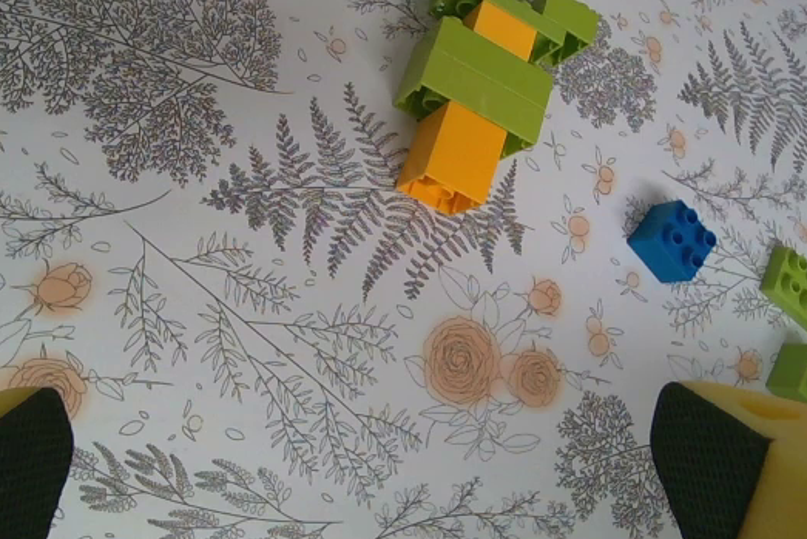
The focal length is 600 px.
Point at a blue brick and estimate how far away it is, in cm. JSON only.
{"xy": [673, 244], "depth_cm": 31.2}
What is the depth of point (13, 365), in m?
0.220
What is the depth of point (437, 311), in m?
0.281
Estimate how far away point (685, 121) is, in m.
0.360
